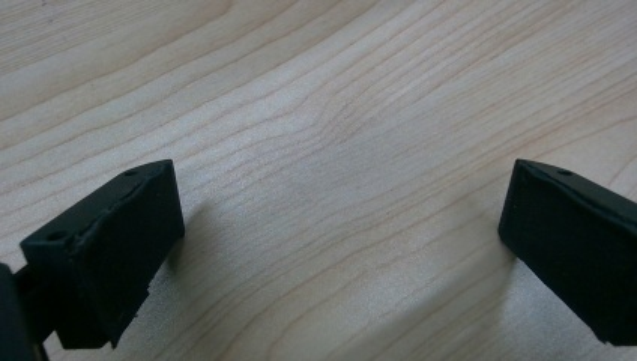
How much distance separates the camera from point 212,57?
119 mm
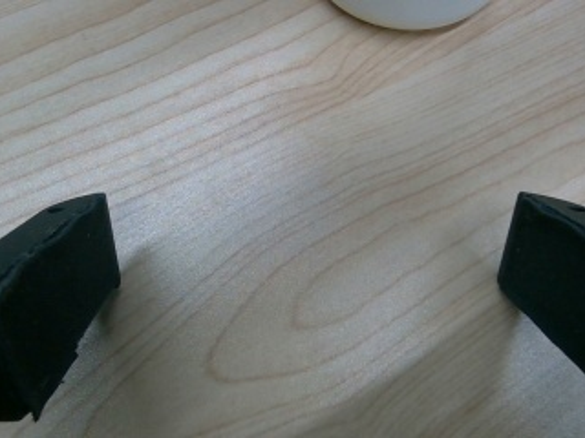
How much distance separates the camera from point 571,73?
126 mm
